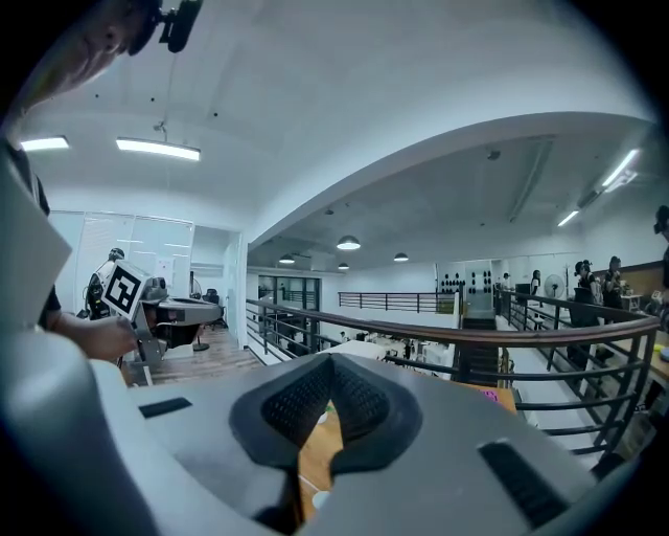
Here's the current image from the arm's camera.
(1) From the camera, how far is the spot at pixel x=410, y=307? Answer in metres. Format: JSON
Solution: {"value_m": 5.44}
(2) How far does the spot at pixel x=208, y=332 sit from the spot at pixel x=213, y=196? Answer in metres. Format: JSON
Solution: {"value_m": 3.34}
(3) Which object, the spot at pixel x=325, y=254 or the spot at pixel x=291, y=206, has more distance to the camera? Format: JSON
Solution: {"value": "spot at pixel x=325, y=254"}
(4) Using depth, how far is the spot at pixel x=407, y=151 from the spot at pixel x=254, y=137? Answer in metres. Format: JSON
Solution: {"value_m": 2.27}
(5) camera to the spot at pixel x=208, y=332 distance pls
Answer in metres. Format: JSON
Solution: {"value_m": 3.39}
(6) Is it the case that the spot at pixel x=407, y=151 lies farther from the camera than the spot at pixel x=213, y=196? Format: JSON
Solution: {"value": false}
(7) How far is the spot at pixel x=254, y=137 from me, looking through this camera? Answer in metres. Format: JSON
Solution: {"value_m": 1.77}
